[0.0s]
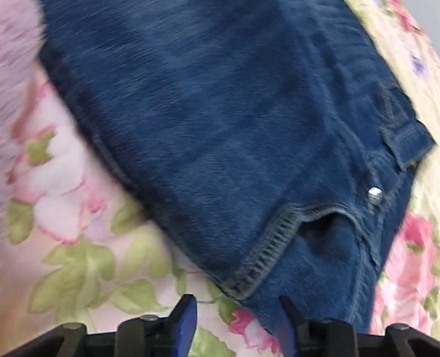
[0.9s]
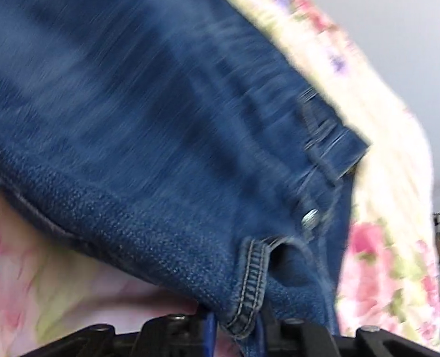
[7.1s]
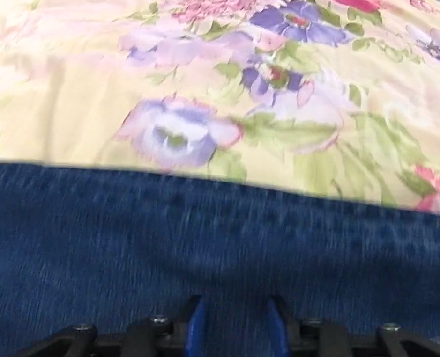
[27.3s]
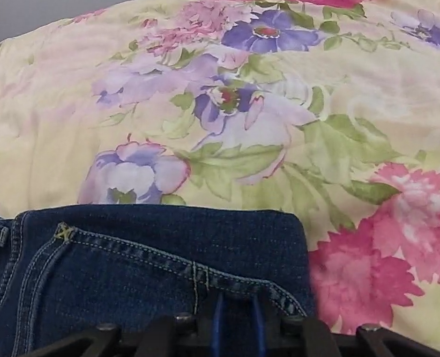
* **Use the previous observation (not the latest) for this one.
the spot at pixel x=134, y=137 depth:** 22.3 centimeters
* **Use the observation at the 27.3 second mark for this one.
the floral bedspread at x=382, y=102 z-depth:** 24.5 centimeters
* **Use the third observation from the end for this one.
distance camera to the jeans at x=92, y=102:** 21.4 centimeters
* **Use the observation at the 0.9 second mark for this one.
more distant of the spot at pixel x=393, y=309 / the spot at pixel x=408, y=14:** the spot at pixel x=408, y=14
